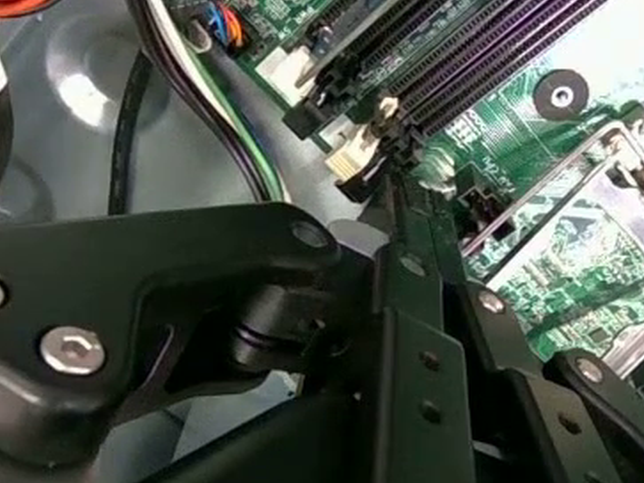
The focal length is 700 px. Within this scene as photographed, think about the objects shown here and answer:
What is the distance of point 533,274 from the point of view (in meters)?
0.18

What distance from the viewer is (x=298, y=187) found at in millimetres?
183

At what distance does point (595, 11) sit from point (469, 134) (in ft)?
0.12

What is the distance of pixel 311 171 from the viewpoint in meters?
0.18

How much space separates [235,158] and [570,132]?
78mm

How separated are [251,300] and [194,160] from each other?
8.5cm

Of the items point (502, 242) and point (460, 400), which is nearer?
point (460, 400)

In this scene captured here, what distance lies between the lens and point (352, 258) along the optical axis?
0.12m

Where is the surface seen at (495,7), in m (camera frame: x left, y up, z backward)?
(-0.035, 0.047, -0.141)

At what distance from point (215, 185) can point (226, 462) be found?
12.3 cm

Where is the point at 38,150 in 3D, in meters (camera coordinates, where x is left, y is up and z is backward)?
(0.075, 0.024, -0.190)

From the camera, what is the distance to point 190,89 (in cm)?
16.0

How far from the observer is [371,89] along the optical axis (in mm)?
151

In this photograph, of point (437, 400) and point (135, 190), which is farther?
point (135, 190)

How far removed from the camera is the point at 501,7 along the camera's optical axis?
0.464 feet

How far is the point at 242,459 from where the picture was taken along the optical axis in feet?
0.24

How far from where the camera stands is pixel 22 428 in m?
0.07

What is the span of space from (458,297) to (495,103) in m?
0.06

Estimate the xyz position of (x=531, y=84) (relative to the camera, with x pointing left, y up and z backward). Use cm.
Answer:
(-4.7, 3.5, -15.5)

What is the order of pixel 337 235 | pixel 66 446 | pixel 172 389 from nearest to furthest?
pixel 66 446 → pixel 172 389 → pixel 337 235

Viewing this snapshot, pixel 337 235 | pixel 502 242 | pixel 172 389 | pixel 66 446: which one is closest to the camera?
pixel 66 446

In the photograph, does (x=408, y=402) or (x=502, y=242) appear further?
(x=502, y=242)

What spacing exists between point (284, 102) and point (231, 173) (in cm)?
3.1
